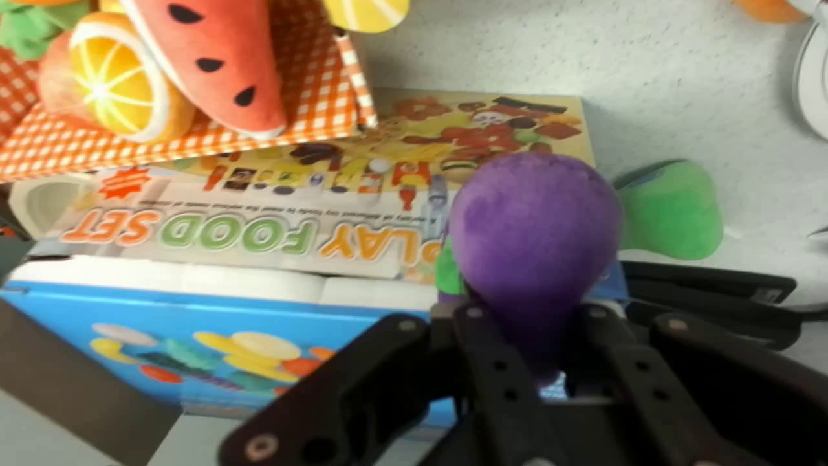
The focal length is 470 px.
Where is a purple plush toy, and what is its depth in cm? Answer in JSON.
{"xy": [535, 217], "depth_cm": 11.8}
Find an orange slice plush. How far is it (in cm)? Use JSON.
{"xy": [139, 105], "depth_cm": 21.4}
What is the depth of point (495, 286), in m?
0.13
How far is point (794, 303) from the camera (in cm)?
44.0
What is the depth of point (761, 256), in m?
0.40
